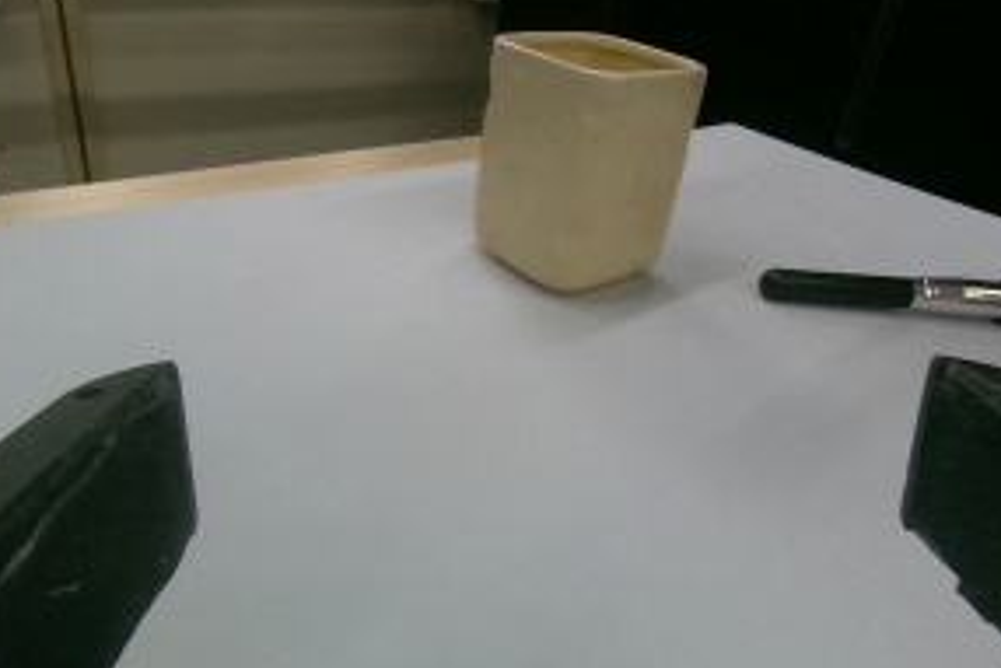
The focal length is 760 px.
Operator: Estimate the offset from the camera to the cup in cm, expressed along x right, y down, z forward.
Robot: (5.0, -10.3, 32.0)
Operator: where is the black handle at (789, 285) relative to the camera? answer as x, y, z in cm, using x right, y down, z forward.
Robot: (16.3, -2.9, 39.1)
